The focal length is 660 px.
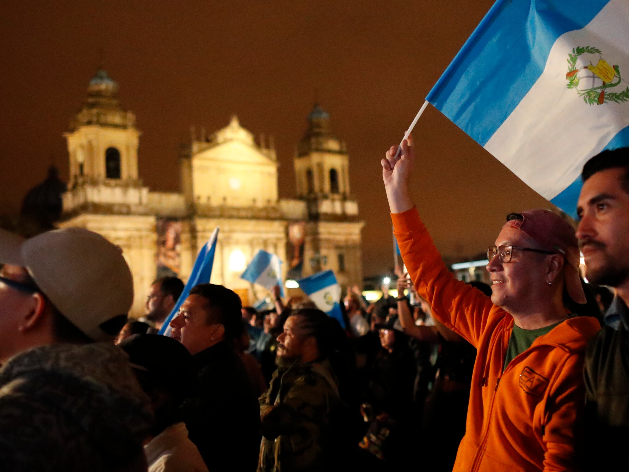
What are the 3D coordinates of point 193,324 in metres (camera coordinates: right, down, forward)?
(-0.70, 0.52, 3.98)

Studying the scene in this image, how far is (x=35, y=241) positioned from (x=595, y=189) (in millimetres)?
1736

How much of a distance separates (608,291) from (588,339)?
20.5 ft

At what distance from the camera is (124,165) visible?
5259 centimetres

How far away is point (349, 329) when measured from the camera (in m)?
13.0

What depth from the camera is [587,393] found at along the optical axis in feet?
6.87

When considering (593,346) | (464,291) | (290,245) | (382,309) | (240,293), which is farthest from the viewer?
(290,245)

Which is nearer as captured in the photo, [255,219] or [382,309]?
[382,309]

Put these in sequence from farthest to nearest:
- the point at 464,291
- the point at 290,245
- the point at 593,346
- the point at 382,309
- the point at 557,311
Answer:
the point at 290,245
the point at 382,309
the point at 464,291
the point at 557,311
the point at 593,346

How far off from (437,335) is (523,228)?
3.89m

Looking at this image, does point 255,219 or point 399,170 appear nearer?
point 399,170

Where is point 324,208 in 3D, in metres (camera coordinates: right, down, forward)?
(0.98, -2.49, 60.00)

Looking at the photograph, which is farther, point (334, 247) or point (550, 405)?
point (334, 247)

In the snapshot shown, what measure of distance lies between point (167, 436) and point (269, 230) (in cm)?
5471

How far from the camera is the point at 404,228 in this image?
10.7 feet

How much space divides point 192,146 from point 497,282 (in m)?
55.9

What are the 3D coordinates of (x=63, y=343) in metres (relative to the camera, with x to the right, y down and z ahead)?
(-0.64, 0.28, 1.78)

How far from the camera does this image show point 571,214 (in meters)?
3.25

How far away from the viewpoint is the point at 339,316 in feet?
37.7

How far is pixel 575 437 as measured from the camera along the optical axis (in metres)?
2.14

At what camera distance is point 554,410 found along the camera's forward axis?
2.22 meters

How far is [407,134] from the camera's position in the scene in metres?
3.42

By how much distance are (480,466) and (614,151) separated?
1268 millimetres
